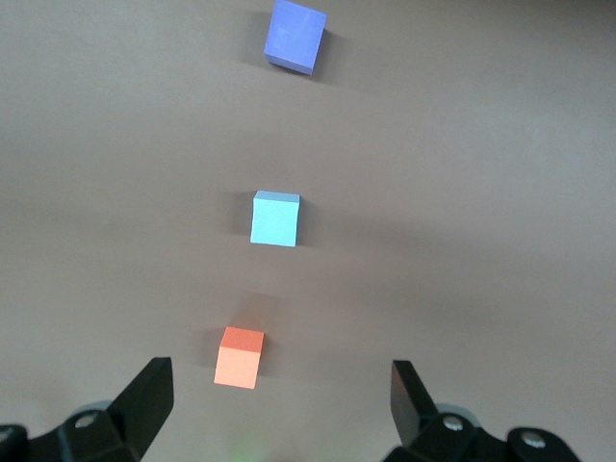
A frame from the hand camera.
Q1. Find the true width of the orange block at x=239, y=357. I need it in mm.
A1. approximately 61 mm

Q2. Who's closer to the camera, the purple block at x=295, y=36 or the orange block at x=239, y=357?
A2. the purple block

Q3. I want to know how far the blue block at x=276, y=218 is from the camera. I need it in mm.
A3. approximately 478 mm

